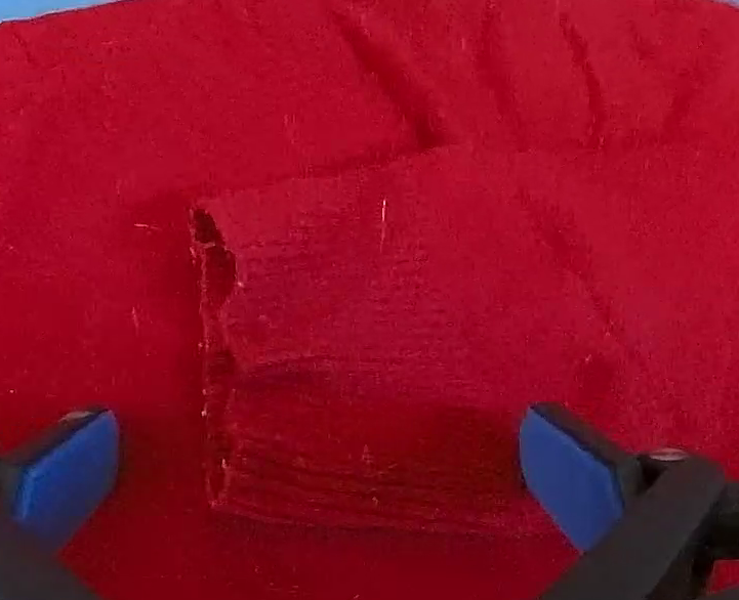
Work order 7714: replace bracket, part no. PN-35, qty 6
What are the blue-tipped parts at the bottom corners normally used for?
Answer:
They're gripper fingers, used to grasp and hold objects.
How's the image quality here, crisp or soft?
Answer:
a bit soft and grainy
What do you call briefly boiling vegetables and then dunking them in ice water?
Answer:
blanching
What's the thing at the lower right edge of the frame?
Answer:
a gripper finger with a blue pad
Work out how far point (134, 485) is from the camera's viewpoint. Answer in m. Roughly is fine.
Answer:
0.13 metres
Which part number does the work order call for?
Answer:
PN-35
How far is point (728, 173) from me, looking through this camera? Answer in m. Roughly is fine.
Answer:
0.20 metres
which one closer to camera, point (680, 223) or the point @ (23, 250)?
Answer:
the point @ (23, 250)
